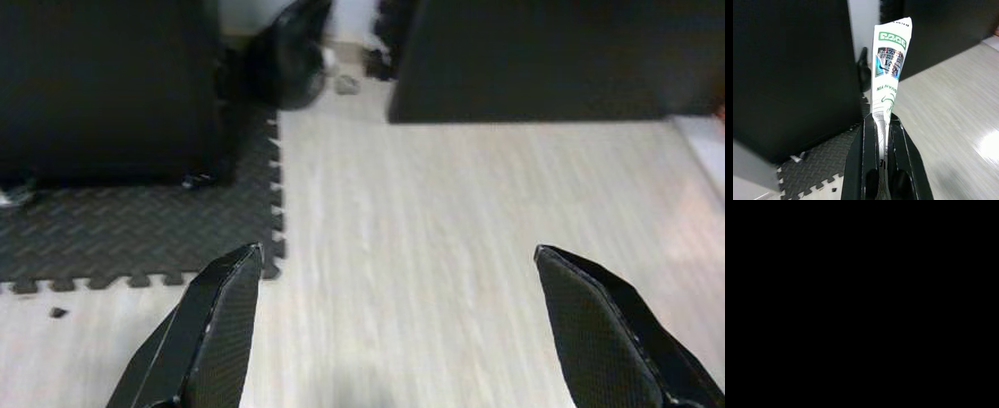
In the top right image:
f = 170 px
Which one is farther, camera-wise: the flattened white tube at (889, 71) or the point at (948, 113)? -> the point at (948, 113)
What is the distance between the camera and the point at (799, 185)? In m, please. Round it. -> 0.79 m
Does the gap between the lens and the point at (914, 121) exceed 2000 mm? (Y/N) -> N
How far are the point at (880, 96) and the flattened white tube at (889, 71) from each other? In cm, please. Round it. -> 2 cm
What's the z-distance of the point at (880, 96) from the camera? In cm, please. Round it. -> 10 cm
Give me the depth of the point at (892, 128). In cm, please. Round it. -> 9 cm
